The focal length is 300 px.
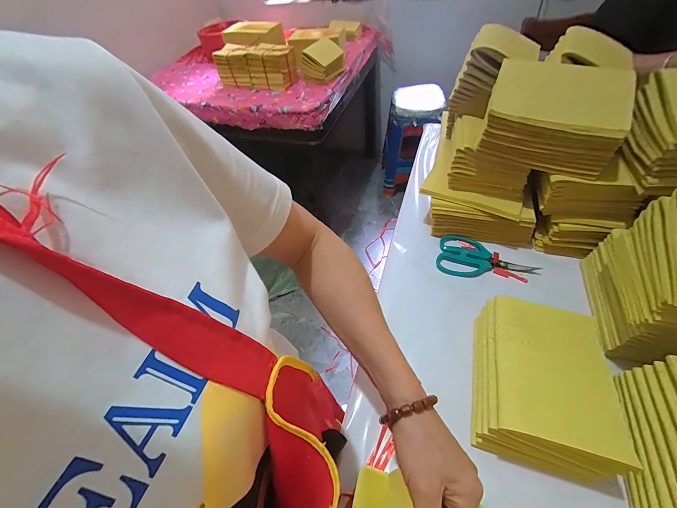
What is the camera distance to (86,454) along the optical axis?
11.2 centimetres

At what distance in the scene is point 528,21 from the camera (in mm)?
1066

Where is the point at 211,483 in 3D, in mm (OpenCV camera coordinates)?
(-55, 100, 131)

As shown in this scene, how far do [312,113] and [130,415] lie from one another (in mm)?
1212

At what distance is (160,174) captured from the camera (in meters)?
0.171

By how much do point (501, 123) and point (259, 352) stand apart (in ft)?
1.403

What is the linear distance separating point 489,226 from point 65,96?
52.8 centimetres

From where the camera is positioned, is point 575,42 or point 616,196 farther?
point 575,42

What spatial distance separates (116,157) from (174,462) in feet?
0.481

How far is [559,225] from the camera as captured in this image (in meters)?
0.473

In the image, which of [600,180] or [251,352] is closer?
[251,352]

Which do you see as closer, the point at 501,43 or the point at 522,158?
the point at 522,158

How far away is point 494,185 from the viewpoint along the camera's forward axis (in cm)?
48.7

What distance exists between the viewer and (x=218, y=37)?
63.04 inches

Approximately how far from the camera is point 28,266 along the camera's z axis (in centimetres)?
11.4

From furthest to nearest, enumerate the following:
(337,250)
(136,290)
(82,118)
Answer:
1. (337,250)
2. (82,118)
3. (136,290)

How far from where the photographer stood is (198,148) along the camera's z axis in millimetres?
202

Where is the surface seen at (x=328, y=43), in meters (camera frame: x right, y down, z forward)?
(-0.043, -0.926, 1.317)

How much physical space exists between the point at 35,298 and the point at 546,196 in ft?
1.830

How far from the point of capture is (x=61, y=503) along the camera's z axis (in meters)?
0.104

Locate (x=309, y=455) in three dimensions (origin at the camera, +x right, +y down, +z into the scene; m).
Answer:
(-0.017, 0.116, 0.172)

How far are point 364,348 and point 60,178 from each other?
0.246 metres

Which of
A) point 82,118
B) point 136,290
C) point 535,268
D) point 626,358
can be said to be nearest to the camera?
point 136,290
